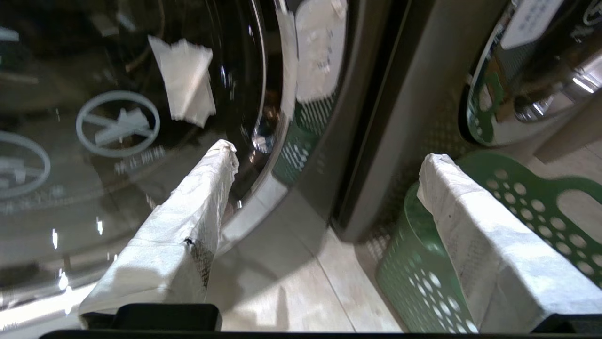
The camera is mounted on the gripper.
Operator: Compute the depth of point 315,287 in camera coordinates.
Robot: Maybe 72.1 centimetres.
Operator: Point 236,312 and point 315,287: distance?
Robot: They're about 18.7 centimetres apart.
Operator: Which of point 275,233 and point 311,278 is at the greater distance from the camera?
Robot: The farther one is point 311,278.
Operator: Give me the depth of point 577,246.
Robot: The camera is 50.0 centimetres from point 577,246.
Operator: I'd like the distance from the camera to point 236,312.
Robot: Close to 67.4 centimetres.
